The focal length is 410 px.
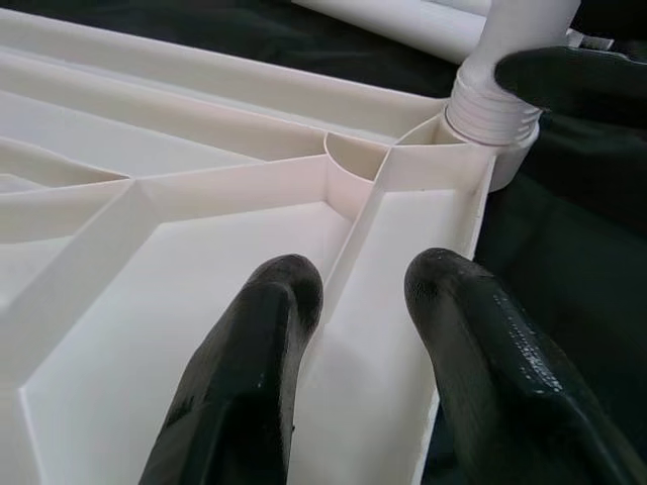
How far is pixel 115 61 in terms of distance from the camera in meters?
0.257

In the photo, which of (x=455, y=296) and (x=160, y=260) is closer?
(x=455, y=296)

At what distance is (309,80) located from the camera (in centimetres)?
23.0

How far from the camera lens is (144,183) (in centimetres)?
17.3

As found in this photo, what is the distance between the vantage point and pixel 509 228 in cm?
19.0

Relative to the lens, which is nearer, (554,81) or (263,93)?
(554,81)

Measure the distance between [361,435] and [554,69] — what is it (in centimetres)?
15.7

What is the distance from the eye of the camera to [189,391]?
0.061 meters

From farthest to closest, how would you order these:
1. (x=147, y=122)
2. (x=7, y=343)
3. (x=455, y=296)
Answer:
(x=147, y=122) → (x=7, y=343) → (x=455, y=296)

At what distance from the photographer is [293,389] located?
2.93 inches

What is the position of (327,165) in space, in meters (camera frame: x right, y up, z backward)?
(0.000, 0.033, -0.175)

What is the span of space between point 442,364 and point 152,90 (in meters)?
0.218

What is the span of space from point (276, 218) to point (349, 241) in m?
0.042

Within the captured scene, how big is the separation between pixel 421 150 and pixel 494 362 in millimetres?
141

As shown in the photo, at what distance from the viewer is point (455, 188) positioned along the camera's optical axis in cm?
19.1

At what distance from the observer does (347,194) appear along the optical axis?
7.08 inches

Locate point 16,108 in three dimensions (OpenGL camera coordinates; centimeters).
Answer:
(-19.0, 8.1, -24.8)

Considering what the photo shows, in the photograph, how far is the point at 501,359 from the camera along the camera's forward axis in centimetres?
6.1

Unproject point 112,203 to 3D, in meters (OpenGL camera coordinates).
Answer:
(-0.086, 0.015, -0.162)

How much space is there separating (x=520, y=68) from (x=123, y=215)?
0.569ft

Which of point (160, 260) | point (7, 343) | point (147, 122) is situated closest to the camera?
point (7, 343)

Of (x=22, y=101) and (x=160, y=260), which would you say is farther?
(x=22, y=101)
